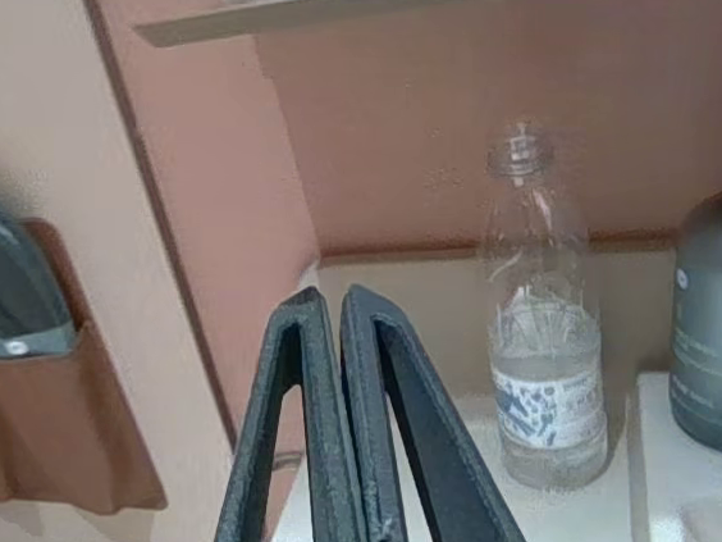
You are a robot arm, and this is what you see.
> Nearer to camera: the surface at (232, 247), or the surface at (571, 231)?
the surface at (571, 231)
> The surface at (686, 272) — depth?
42.9 centimetres
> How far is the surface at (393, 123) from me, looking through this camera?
50.4 centimetres
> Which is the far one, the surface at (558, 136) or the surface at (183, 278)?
the surface at (183, 278)
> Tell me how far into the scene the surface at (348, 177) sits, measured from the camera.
53.0 centimetres
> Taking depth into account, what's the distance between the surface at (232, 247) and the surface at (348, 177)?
10.2 centimetres
